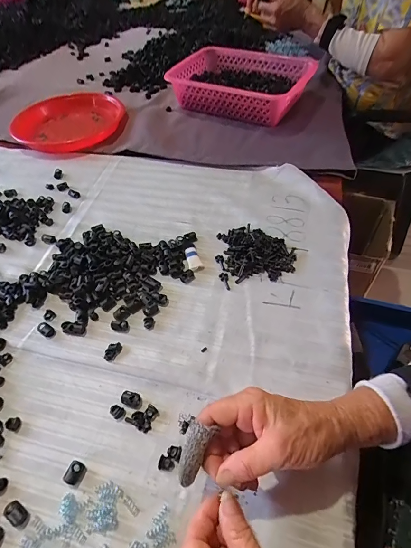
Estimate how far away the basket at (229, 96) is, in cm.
65.4
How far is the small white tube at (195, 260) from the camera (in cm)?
46.0
